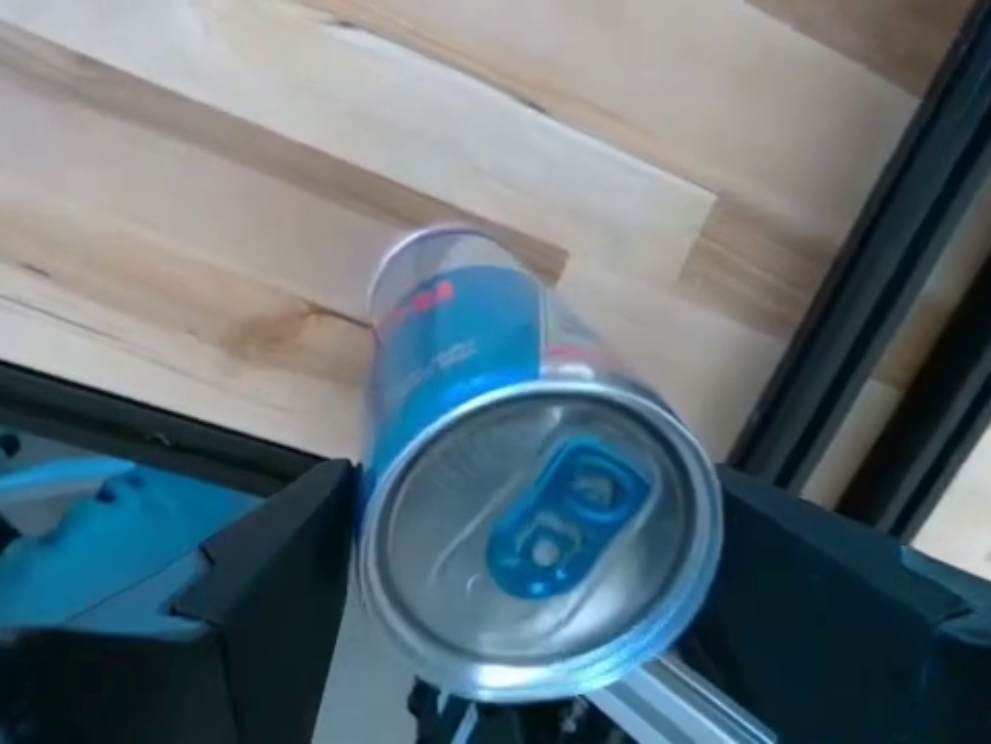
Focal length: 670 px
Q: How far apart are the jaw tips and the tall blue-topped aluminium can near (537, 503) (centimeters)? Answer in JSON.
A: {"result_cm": 1.3}
